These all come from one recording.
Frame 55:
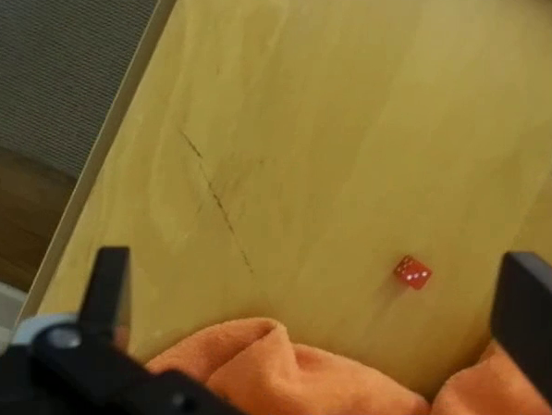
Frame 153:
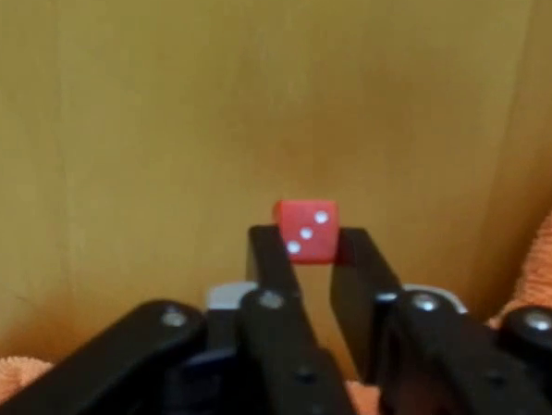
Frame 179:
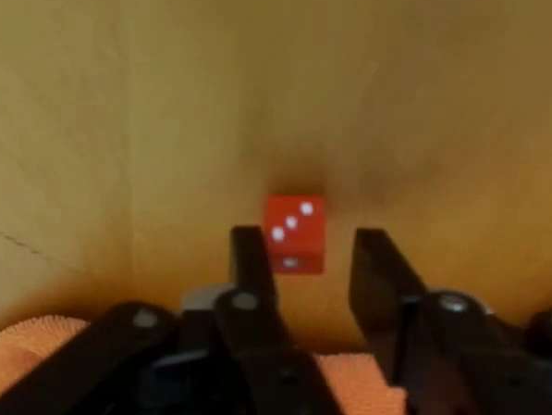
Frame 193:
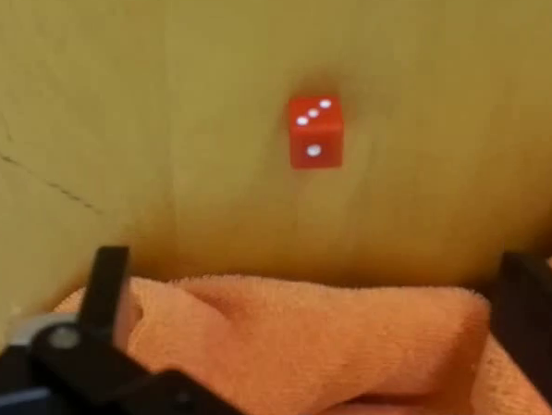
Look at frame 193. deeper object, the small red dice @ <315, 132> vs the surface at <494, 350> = the surface at <494, 350>
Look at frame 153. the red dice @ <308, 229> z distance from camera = 170 mm
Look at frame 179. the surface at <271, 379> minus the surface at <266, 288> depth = -39 mm
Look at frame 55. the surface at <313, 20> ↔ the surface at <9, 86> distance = 833 mm
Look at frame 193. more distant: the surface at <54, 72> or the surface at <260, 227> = the surface at <260, 227>
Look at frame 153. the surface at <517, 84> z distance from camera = 195 mm
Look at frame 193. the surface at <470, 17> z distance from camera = 189 mm
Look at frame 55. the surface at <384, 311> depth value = 461 mm
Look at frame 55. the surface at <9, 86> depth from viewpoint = 1102 mm
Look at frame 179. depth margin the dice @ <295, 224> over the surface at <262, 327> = 52 mm
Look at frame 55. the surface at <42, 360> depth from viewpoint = 106 mm
